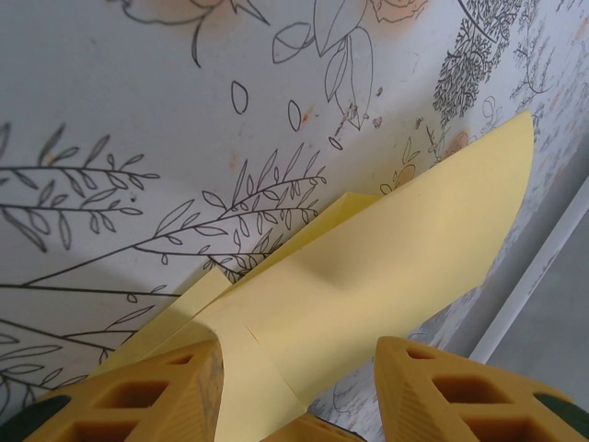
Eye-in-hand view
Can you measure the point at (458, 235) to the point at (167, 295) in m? ~0.105 meters
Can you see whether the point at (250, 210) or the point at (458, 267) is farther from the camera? the point at (458, 267)
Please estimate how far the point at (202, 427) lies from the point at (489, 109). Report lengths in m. ~0.170 meters
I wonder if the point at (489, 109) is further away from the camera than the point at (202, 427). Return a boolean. true
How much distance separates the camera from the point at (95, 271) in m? ~0.060 meters
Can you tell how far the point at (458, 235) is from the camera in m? ~0.132 meters
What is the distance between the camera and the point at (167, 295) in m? ~0.075 meters
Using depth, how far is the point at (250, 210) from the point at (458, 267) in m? ~0.106 meters
